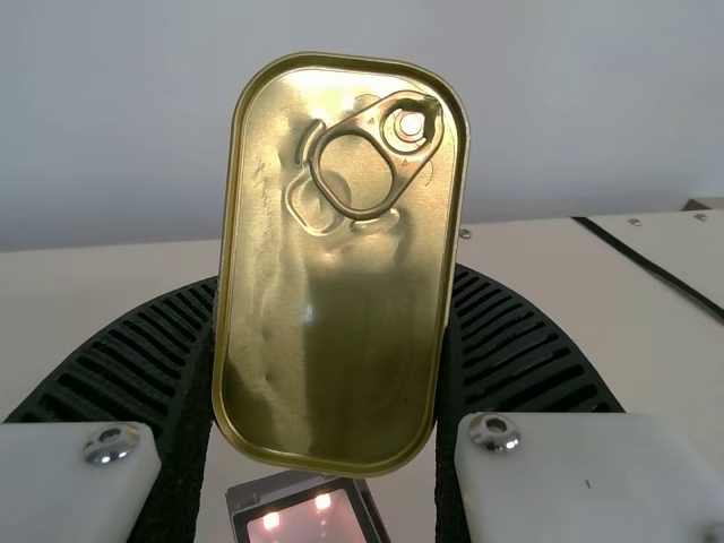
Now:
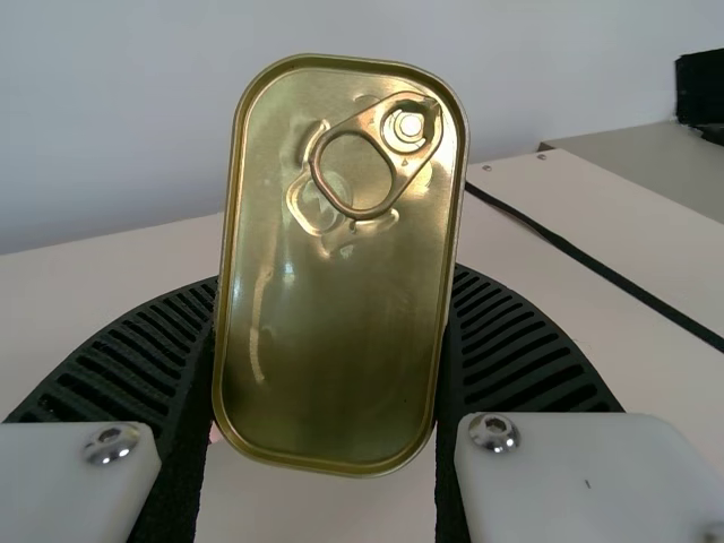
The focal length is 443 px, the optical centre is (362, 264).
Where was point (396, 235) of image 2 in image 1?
moved
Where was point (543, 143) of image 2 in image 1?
[693, 200]
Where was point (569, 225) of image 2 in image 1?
out of view
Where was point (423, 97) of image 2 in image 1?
moved
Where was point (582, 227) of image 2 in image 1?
out of view
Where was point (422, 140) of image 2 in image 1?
moved
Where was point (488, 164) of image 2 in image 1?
[635, 218]
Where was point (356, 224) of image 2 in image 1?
moved
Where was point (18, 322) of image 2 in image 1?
[42, 345]
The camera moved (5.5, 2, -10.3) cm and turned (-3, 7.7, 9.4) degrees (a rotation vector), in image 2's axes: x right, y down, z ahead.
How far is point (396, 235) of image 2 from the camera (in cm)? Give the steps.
Match in image 1: it moved, so can't triangulate
Depth by eye ≈ 9.7 cm
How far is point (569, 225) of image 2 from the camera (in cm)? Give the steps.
Match in image 1: out of view, so can't triangulate
Depth by eye ≈ 55.7 cm
